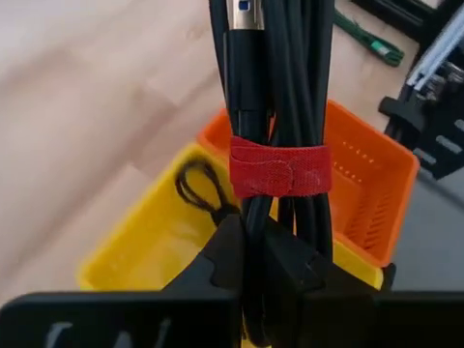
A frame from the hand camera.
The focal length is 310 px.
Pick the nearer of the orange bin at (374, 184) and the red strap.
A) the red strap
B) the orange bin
A)
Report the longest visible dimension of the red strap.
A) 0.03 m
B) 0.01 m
A)
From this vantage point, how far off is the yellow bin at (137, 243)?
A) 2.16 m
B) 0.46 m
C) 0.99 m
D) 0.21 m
D)
